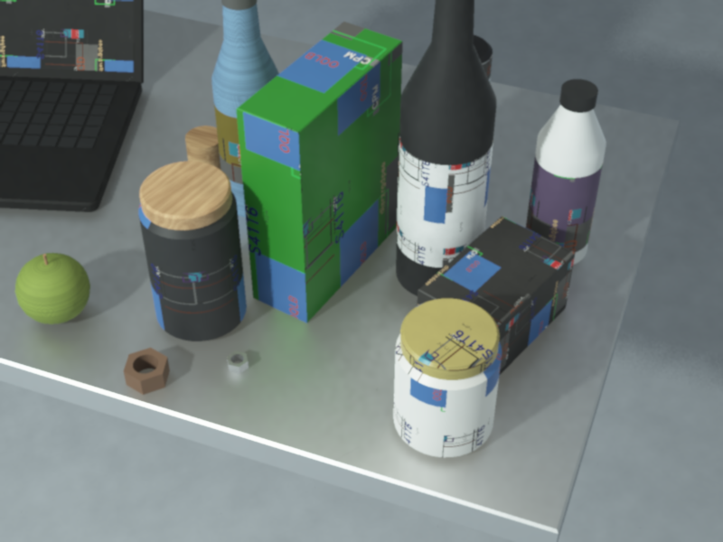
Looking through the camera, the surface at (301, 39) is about 2.61 metres away.
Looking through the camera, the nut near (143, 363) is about 0.94 metres away.
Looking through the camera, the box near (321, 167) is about 0.90 metres away.
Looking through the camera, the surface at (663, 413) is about 1.81 metres away.
